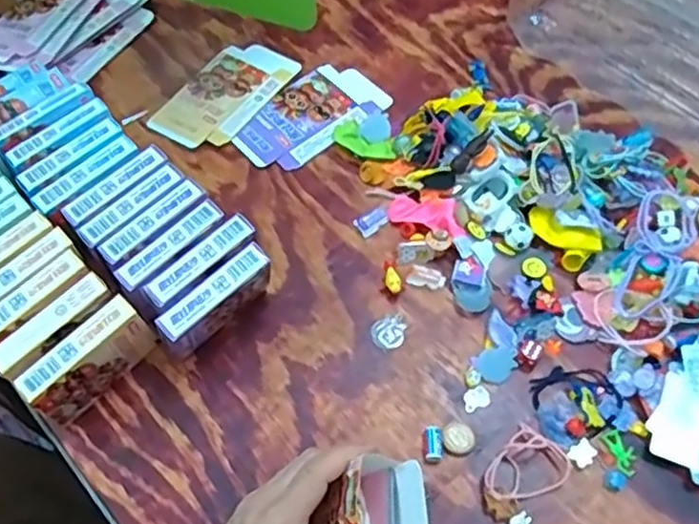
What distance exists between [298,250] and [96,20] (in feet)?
1.17

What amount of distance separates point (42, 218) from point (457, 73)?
0.41m

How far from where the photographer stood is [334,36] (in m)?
0.70

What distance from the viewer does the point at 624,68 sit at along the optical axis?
0.68 metres

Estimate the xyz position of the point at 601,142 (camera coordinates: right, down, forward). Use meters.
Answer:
(0.220, -0.105, 0.600)

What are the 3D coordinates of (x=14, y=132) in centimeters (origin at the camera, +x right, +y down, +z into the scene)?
(-28.7, -11.1, 55.8)

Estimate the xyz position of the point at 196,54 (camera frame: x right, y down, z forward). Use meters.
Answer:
(-0.161, -0.217, 0.690)

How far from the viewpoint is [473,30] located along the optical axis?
702 millimetres

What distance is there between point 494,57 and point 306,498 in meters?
0.48

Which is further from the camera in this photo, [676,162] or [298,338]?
[676,162]

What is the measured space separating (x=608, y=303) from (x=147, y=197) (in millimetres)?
371

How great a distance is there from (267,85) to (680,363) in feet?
1.43

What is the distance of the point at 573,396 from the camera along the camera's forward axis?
503 millimetres

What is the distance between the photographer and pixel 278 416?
501mm

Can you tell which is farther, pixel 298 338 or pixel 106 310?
pixel 298 338

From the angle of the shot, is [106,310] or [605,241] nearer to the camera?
[106,310]

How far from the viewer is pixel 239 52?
2.235ft

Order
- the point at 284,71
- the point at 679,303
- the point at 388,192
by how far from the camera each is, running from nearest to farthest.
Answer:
1. the point at 679,303
2. the point at 388,192
3. the point at 284,71

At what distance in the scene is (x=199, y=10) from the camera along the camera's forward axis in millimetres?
720

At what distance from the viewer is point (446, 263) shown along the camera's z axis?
558 mm

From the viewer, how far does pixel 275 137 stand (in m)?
0.63

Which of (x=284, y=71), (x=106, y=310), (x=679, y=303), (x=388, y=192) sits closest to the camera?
(x=106, y=310)

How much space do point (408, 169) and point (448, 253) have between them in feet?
0.28
